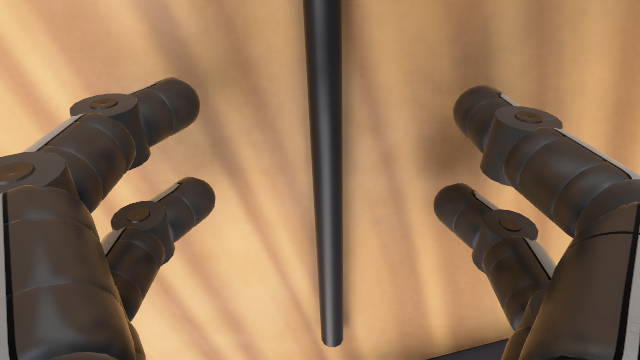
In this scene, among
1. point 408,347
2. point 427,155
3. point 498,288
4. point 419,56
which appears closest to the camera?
point 498,288

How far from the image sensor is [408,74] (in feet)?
0.451

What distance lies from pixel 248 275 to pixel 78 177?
0.407 feet

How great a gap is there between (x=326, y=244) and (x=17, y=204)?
0.117 metres

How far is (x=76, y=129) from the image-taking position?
89 mm

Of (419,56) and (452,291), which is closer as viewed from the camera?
(419,56)

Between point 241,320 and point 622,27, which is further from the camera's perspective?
point 241,320

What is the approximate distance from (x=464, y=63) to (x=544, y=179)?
6.2 cm

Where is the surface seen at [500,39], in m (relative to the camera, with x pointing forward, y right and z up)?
(0.130, 0.059, 0.046)

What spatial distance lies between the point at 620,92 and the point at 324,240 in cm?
12.1

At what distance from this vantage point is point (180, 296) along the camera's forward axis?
0.205m

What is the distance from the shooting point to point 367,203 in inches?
6.66

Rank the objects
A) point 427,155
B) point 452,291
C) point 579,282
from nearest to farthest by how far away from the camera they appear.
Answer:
point 579,282
point 427,155
point 452,291

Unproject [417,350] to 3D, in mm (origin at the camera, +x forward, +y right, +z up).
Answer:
(228, 56, -98)

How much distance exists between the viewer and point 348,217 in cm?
17.4

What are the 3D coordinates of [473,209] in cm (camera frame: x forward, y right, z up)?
(13.1, 5.1, -1.0)

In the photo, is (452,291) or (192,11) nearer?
(192,11)

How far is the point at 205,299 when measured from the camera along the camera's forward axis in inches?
8.09

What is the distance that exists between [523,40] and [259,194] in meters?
0.112

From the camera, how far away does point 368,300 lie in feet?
0.670

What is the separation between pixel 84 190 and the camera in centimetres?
8.2

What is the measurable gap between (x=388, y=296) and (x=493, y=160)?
0.118m

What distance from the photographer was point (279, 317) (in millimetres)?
213
